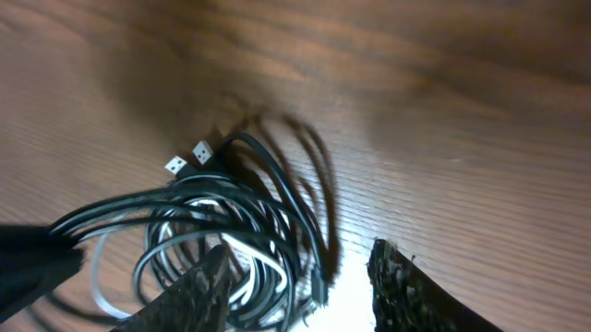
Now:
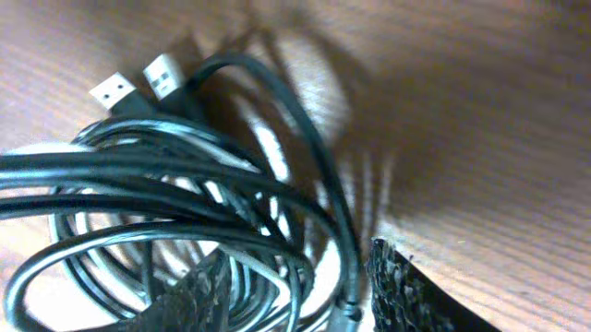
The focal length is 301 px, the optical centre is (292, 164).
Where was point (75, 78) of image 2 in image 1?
[152, 163]
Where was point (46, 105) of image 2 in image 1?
[135, 183]
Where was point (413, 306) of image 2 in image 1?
on the gripper
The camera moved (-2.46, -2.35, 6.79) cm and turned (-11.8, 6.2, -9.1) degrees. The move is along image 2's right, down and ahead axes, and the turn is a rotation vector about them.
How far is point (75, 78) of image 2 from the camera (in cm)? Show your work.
Match in image 1: (152, 163)
Lens distortion: small
Without the rotation = (152, 163) rotated by (11.8, -6.2, 9.1) degrees = (112, 71)
Disparity in x = 112 - 75 = 37 px
Pixels from centre = 112 - 292 = -180 px
Depth = (focal length * move right - pixels from centre * move ahead) / disparity = (301 * (-2.46) - (-180) * 6.79) / 37 = (-740.46 - (-1222.2)) / 37 = 481.74 / 37 = 13.0 cm
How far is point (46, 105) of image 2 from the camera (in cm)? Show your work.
Match in image 1: (135, 183)
Lens distortion: small
Without the rotation = (135, 183) rotated by (11.8, -6.2, 9.1) degrees = (92, 90)
Disparity in x = 92 - 46 = 46 px
Pixels from centre = 92 - 292 = -200 px
Depth = (focal length * move right - pixels from centre * move ahead) / disparity = (301 * (-2.46) - (-200) * 6.79) / 46 = (-740.46 - (-1358)) / 46 = 617.54 / 46 = 13.4 cm
